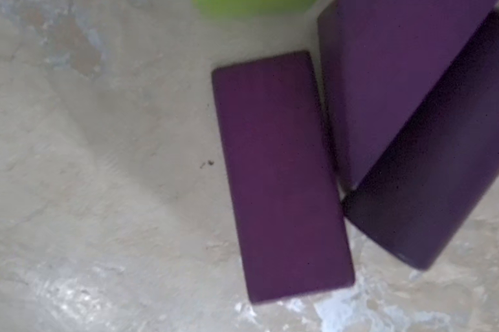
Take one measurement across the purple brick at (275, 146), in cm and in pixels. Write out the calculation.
True span ≈ 6.2 cm
Edge pixels: (259, 58), (303, 294)
Apparent span = √((303 - 259)² + (294 - 58)²) = 240 px
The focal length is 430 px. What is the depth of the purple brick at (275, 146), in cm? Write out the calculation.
Depth = focal length · true span / apparent span = 430 · 6.2 / 240 = 11.1 cm
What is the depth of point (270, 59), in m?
0.12
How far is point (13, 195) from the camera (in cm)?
13.4
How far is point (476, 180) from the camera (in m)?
0.11
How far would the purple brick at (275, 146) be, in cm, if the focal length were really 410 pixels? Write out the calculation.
Depth = focal length · true span / apparent span = 410 · 6.2 / 240 = 10.6 cm
